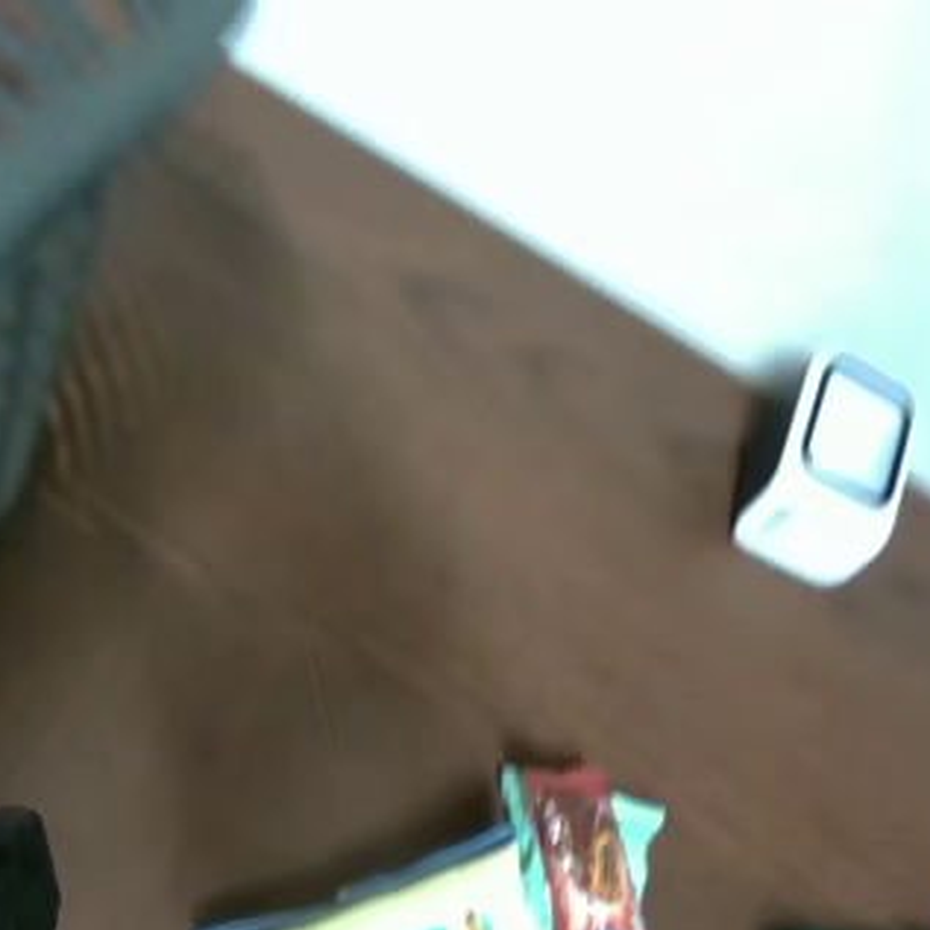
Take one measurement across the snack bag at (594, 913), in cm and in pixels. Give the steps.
Physical size: about 4.0 cm
Edge pixels: (553, 925), (638, 902)
Size in the image = sqrt((638 - 553)^2 + (925 - 902)^2) = 88 px
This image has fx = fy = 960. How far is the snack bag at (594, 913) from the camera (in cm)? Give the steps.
Distance from the camera = focal length * physical size / size in the image = 960 * 4.0 / 88 = 43.6 cm
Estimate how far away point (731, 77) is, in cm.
54.6
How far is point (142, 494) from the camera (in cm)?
45.9
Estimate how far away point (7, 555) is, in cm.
41.9
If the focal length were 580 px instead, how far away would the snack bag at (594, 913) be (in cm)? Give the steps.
Distance from the camera = focal length * physical size / size in the image = 580 * 4.0 / 88 = 26.4 cm
